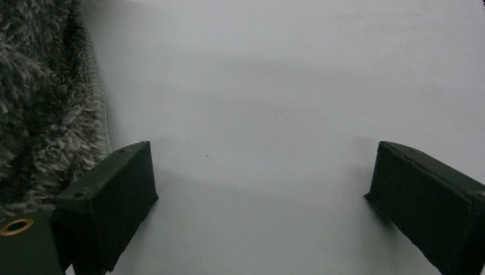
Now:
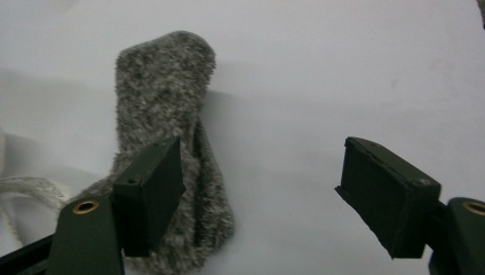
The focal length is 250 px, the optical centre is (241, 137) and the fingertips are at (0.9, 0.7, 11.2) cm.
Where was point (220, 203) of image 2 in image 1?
[85, 136]
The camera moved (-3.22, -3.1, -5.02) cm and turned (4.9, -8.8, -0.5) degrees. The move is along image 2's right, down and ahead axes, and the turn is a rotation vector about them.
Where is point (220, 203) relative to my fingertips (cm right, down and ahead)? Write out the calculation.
Match in image 1: (85, 136)
Lens distortion: small
Without the rotation = (85, 136) rotated by (-4.9, 8.8, 0.5) degrees = (134, 156)
Disparity in x = 134 - 220 = -86 px
Pixels from centre = 134 - 241 = -107 px
Depth = (focal length * move right - pixels from centre * move ahead) / disparity = (250 * (-3.22) - (-107) * (-5.02)) / (-86) = (-805 - 537.14) / (-86) = -1342.14 / (-86) = 15.6 cm
Right of the camera = (x - centre x) * depth / focal length = (220 - 241) * 15.6 / 250 = -1.3 cm
Down from the camera = (y - centre y) * depth / focal length = (203 - 137) * 15.6 / 250 = 4.1 cm
From the fingertips = (right, down, depth) - fingertips = (-1.3, 4.1, 15.6) - (0.9, 0.7, 11.2) = (-2.2, 3.4, 4.4) cm
Between the fingers? no
